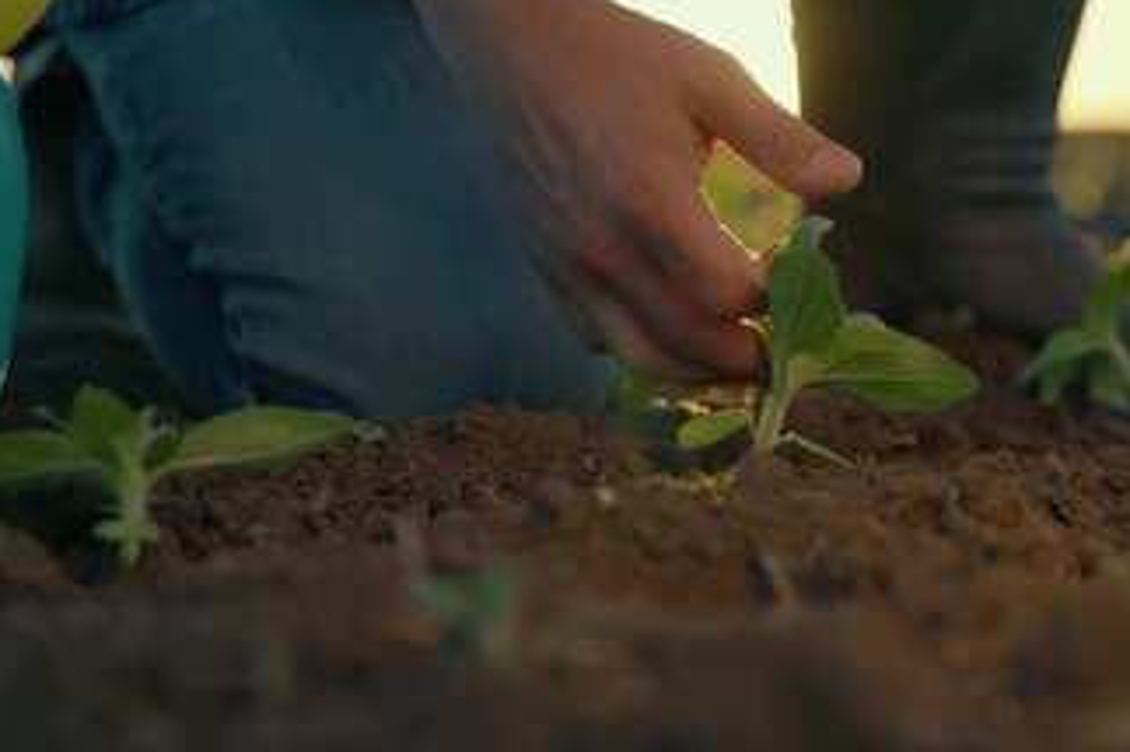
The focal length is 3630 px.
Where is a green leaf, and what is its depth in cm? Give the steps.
Position in the image: (260, 438)
Endpoints: (155, 470), (372, 424)
Span in pixels = √((372 − 155)² + (470 − 424)²) = 222 px
Real span ≈ 8.7 cm
Distance = focal length × real span ÷ span in pixels = 3630 × 8.7 ÷ 222 = 142.3 cm
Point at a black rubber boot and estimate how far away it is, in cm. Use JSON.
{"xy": [963, 120], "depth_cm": 198.3}
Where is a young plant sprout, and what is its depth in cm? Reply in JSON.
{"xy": [141, 456], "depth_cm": 138.3}
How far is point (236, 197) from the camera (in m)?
1.79
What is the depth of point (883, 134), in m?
2.00
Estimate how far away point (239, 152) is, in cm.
178.8
